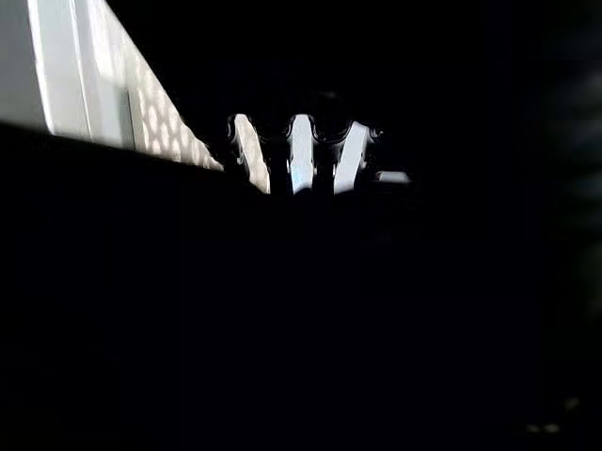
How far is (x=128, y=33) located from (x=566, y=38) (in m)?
0.079

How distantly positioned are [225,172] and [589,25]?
0.300 ft

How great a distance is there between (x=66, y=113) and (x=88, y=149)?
2.78 inches

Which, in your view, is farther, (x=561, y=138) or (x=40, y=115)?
(x=40, y=115)

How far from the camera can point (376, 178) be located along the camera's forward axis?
0.104 m

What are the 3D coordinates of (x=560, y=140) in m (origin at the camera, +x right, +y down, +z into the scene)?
(0.048, -0.019, 0.056)

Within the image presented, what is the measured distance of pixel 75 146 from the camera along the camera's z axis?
127mm

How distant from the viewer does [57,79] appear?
16.5 centimetres

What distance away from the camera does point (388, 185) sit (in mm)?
103

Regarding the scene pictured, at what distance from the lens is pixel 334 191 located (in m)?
0.109

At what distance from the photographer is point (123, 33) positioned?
235mm

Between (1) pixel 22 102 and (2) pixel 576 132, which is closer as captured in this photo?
(2) pixel 576 132

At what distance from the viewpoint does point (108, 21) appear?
212 mm

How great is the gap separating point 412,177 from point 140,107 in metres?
0.275

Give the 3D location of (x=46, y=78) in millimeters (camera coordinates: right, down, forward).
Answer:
(-144, -90, 159)

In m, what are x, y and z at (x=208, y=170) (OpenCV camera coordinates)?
(-0.033, -0.024, 0.098)

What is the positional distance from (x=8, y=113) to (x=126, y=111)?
9.3 centimetres

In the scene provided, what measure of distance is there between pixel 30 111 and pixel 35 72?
21mm

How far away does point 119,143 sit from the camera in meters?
0.228

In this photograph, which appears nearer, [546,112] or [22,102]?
[546,112]

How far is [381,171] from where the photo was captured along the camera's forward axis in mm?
101
